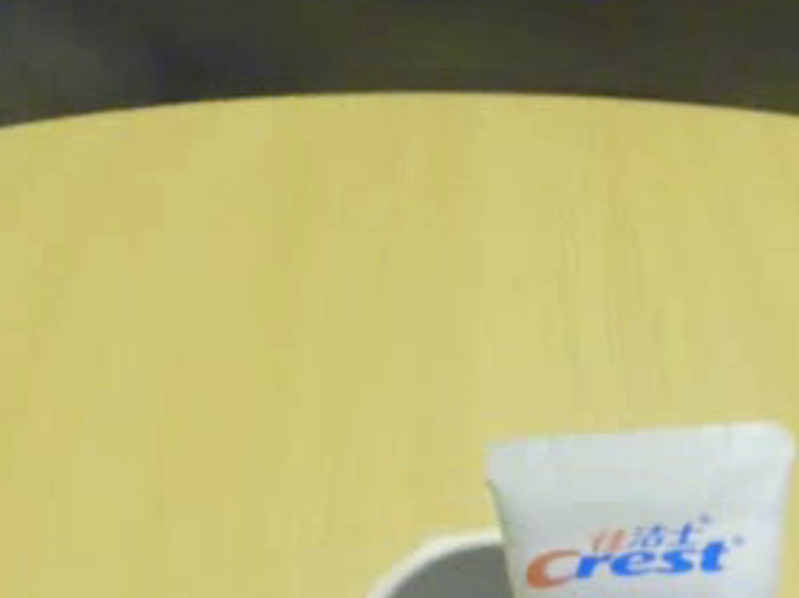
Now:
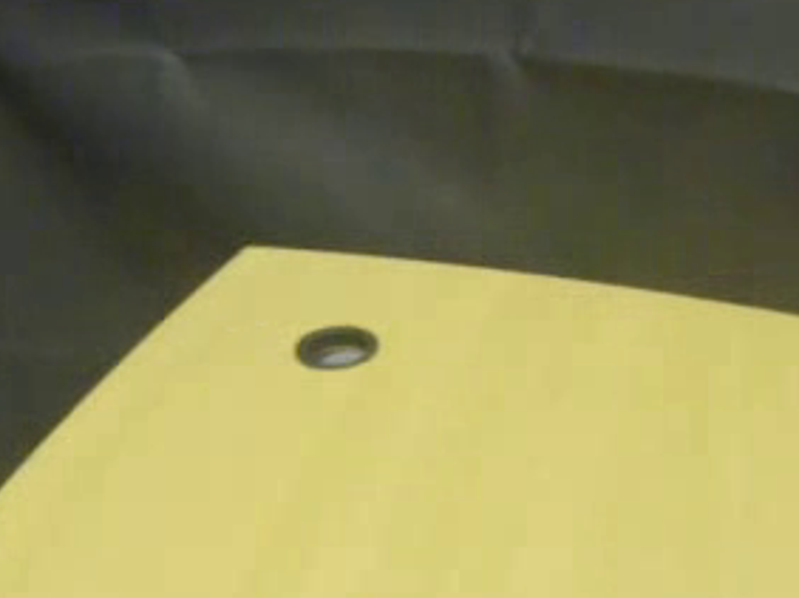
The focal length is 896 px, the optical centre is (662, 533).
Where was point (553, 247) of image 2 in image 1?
[172, 72]
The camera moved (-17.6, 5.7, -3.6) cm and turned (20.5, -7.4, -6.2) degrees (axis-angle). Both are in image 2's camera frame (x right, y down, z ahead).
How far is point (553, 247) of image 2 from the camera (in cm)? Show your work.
In image 1: (172, 72)
Lens distortion: too large to triangulate
Estimated depth ≈ 73.4 cm
